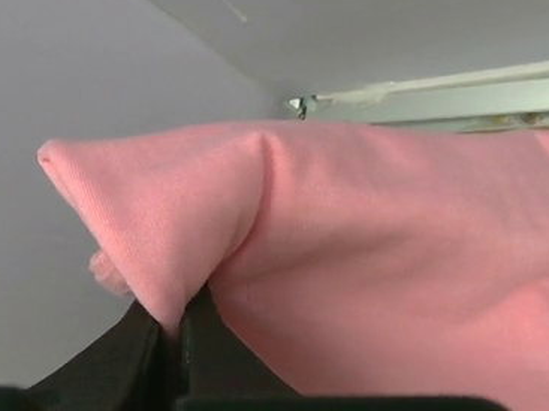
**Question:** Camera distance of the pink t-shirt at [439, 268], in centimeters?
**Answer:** 19.9cm

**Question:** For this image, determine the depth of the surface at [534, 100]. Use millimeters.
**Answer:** 363mm

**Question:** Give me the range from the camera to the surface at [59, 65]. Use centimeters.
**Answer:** 30.4cm

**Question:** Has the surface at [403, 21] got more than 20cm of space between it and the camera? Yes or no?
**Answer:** yes

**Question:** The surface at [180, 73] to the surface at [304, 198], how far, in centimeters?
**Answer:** 24.4cm

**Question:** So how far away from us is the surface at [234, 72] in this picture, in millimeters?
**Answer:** 427mm

